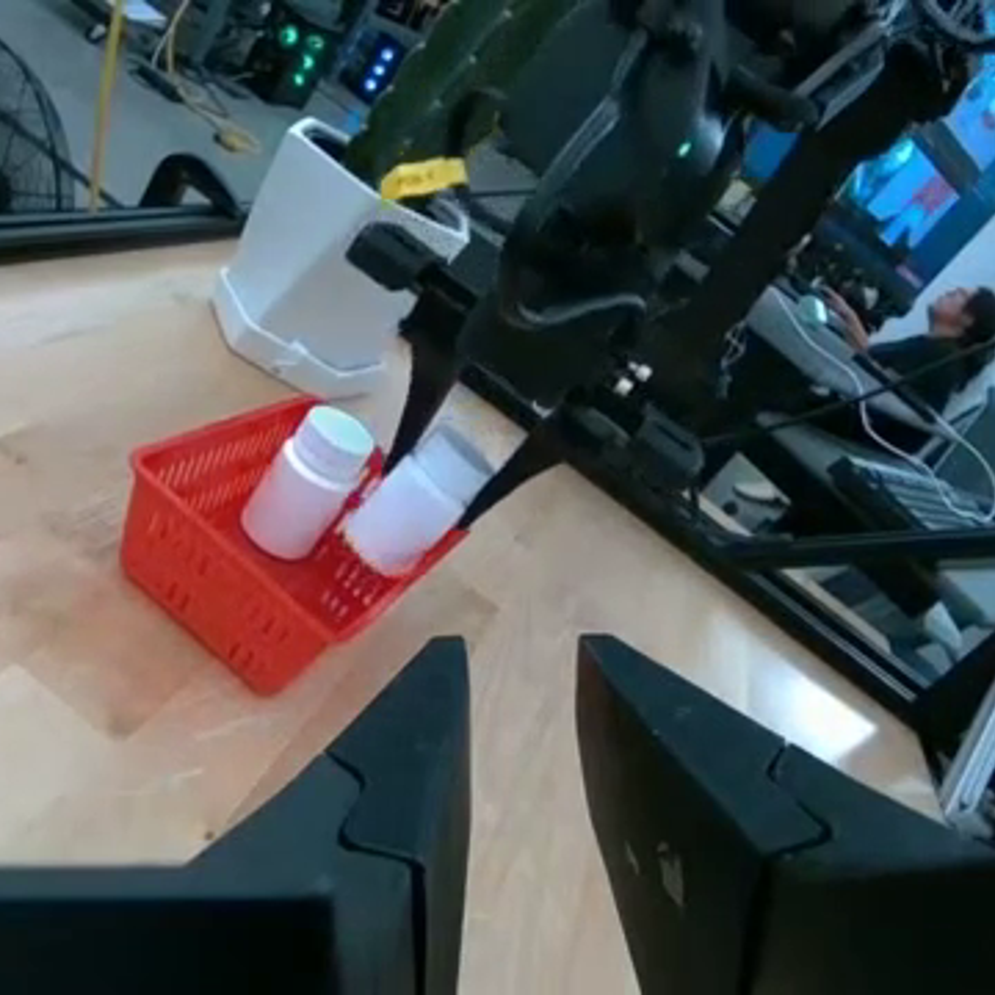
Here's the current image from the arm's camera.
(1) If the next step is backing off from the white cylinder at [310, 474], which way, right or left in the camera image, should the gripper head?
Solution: Right
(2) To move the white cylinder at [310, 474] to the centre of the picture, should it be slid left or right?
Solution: Right
